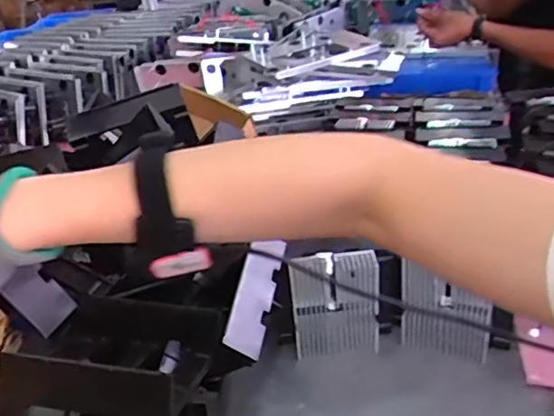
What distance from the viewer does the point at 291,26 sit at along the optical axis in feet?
4.930

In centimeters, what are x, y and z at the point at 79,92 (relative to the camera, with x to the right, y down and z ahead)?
(-44.3, -25.8, 127.6)

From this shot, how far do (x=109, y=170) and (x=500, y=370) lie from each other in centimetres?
46.4

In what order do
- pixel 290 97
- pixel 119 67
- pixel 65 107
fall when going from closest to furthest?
1. pixel 290 97
2. pixel 65 107
3. pixel 119 67

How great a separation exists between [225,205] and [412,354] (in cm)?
38.1

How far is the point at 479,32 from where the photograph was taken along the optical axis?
132.9cm

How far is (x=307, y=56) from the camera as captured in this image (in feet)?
3.939

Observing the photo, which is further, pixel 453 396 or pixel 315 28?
pixel 315 28

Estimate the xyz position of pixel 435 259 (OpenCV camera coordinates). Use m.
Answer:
(0.087, 0.028, 0.311)

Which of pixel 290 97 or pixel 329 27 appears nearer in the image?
pixel 290 97

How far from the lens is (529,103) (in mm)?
945

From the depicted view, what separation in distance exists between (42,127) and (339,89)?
653 millimetres

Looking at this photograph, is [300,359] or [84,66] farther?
[84,66]

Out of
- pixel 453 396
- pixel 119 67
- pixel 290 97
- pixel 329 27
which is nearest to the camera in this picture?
pixel 453 396

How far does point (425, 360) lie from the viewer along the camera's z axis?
0.619 m

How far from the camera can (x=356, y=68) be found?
1107 millimetres

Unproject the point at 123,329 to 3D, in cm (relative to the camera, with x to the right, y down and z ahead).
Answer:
(-14.1, 11.2, 52.5)

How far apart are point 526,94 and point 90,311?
816 millimetres

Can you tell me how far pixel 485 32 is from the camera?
1.313 m

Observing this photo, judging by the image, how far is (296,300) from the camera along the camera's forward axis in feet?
2.055

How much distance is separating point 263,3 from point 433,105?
916mm

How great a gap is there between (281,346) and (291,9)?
1312mm

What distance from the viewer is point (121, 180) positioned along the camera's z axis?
323 mm
